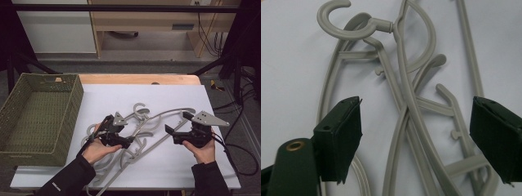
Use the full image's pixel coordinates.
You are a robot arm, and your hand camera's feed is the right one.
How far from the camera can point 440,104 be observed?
18.7cm

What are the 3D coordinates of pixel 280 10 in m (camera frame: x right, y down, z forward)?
(-0.176, -0.139, 0.282)

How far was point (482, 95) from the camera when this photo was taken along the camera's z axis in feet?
0.649

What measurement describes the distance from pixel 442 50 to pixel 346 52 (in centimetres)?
12.4

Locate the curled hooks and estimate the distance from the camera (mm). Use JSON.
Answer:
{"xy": [347, 25], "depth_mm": 225}

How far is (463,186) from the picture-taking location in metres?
0.160

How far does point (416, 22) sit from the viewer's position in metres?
0.257

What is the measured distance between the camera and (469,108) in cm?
19.4

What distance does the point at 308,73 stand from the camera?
226mm

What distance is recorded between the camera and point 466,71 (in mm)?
216

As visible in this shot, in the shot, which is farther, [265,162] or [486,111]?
[265,162]

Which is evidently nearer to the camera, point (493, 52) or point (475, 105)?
point (475, 105)

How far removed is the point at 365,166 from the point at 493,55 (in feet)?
0.679

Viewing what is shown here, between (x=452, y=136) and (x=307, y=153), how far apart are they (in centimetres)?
15.0

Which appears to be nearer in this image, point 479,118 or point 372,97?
point 479,118

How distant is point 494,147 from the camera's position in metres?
0.079

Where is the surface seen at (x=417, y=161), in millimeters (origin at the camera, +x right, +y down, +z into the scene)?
(25, 60, 166)

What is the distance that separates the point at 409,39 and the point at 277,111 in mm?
187
